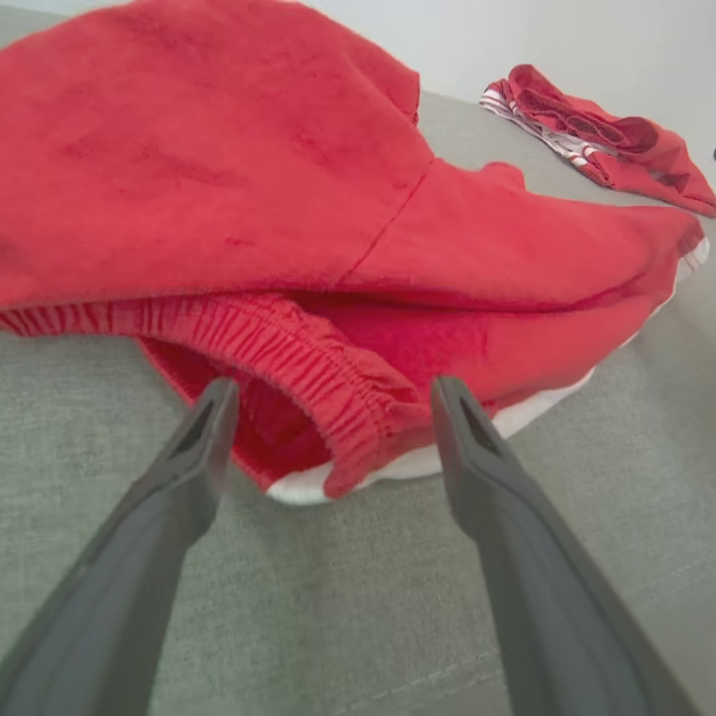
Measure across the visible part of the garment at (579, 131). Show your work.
True size: about 26.2 cm
Opposite edges: (487, 88), (714, 194)
Size in pixels = sqrt((714 - 487)^2 + (194 - 88)^2) = 251 px
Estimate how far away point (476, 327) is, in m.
0.186
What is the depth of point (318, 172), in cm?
16.6
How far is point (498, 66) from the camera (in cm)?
67.7
